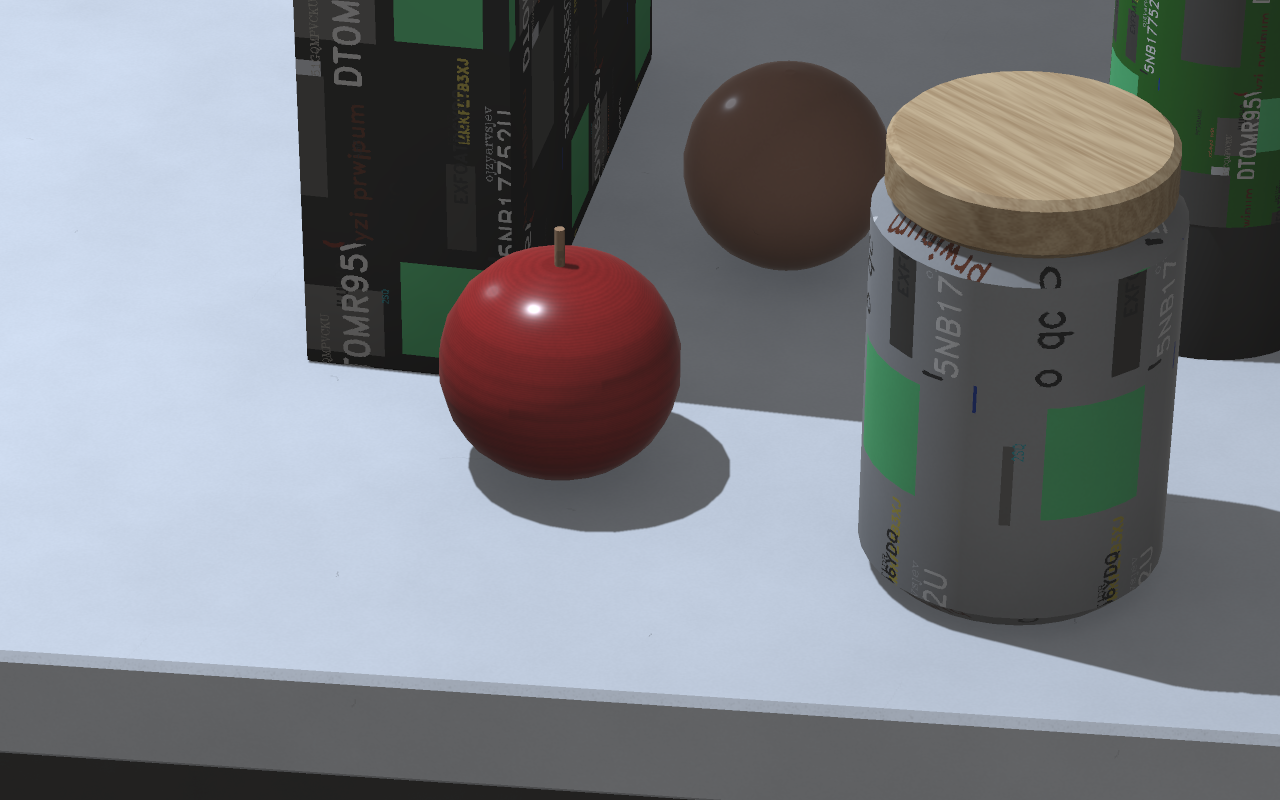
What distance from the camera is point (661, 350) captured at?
1044mm

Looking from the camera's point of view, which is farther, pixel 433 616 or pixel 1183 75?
pixel 1183 75

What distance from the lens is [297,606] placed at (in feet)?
3.334

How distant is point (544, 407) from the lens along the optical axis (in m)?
1.032

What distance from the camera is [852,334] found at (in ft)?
3.702

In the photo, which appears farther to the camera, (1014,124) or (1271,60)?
(1271,60)

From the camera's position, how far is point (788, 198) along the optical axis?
1123 millimetres

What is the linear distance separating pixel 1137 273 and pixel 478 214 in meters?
0.195

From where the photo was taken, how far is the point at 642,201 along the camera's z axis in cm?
119.1

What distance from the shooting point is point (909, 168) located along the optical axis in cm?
96.5

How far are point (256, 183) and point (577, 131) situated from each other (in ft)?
0.331

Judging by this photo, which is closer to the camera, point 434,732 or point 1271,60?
point 434,732

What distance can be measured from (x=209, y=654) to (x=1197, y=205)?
0.286 meters

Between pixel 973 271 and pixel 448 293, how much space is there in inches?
7.25

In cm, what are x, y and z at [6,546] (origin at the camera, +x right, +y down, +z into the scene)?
(-15.5, 3.6, 103.8)

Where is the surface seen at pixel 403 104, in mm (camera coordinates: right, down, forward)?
(-60, -75, 1069)

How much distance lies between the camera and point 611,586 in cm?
102.4
